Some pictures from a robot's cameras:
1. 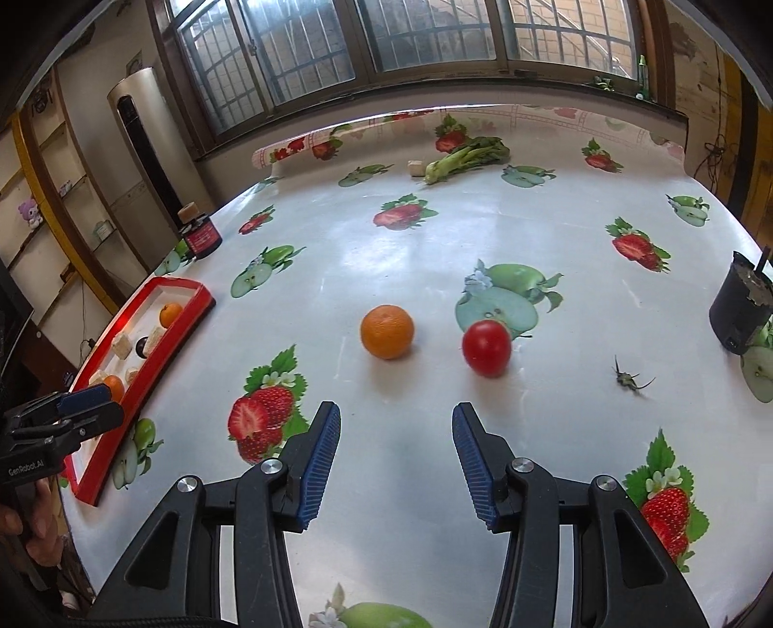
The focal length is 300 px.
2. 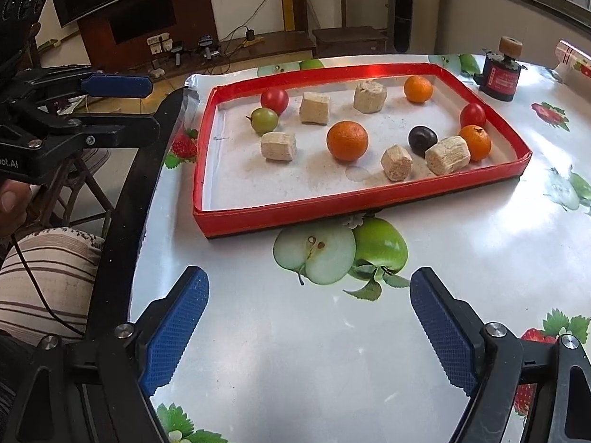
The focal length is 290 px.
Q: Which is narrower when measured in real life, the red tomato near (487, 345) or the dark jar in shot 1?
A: The red tomato.
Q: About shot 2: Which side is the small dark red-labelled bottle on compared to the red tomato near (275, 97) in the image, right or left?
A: Right.
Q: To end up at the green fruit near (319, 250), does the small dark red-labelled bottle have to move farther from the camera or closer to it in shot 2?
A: Closer.
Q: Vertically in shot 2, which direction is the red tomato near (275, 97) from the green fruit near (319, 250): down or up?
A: Up.
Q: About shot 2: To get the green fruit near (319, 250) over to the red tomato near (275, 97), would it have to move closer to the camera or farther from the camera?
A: Farther.
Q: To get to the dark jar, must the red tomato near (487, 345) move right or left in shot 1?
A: Left.
